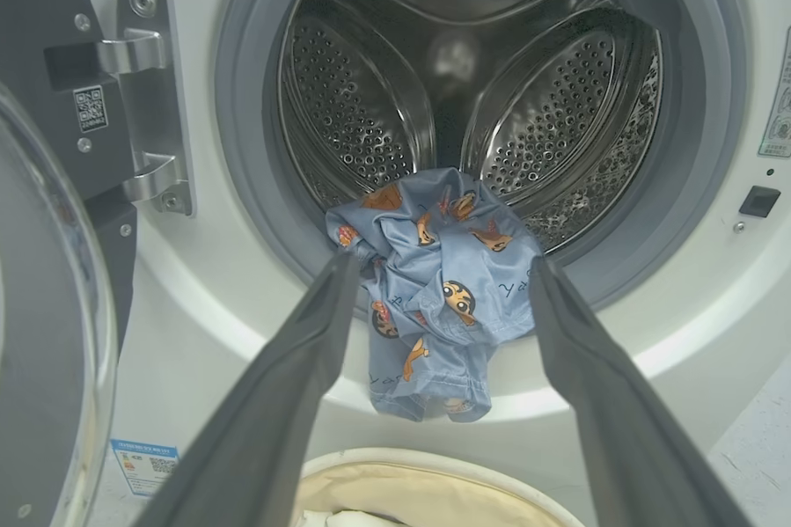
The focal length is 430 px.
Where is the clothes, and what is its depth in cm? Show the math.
Position in the image: (431, 290)
Opposite edges: (415, 173), (481, 417)
Size in the image = √((481 − 415)² + (417 − 173)²) = 253 px
Physical size ≈ 21.3 cm
Depth = focal length × physical size ÷ size in the image = 430 × 21.3 ÷ 253 = 36.2 cm
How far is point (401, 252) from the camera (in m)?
0.347
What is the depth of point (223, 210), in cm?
30.4
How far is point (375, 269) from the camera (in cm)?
36.4
